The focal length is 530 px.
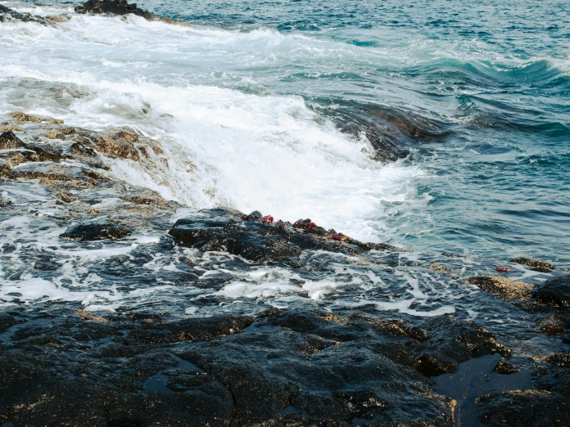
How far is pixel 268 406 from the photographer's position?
3392mm

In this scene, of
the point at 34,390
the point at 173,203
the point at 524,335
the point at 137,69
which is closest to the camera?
the point at 34,390

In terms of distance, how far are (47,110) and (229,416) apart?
10569mm

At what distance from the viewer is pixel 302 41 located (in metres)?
28.8

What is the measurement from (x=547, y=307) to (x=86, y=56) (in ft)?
67.3

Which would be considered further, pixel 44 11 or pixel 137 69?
pixel 44 11

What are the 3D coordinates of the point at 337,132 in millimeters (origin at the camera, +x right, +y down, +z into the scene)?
(1505, -2322, 15019)

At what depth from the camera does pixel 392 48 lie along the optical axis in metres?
27.3

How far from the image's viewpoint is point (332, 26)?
34.0m

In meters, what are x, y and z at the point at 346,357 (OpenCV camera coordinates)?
(0.48, 1.11, 4.06)

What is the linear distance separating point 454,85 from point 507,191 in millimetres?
10284

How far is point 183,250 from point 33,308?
2.10 metres

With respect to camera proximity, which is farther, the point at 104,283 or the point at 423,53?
the point at 423,53

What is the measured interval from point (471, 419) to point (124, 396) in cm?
232

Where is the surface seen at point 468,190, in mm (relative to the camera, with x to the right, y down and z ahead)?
(4312, -549, 12437)

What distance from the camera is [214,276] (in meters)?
5.92

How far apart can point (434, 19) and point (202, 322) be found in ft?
118

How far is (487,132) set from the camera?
16.4 metres

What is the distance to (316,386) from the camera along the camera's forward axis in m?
3.67

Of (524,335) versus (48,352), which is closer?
(48,352)

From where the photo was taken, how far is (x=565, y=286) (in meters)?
5.54

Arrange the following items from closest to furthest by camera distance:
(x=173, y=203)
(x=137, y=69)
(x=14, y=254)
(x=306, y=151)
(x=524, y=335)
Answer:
(x=524, y=335) < (x=14, y=254) < (x=173, y=203) < (x=306, y=151) < (x=137, y=69)

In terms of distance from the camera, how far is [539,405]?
3.57 meters
